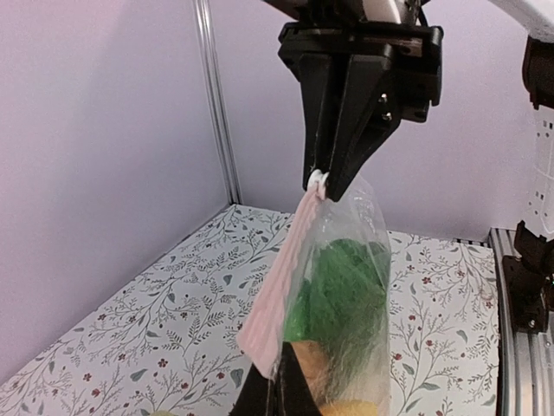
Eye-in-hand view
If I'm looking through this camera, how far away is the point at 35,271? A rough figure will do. approx. 412 millimetres
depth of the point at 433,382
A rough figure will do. approx. 309 millimetres
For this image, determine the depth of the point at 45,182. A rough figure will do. approx. 424 millimetres
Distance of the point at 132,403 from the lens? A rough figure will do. approx. 328 millimetres
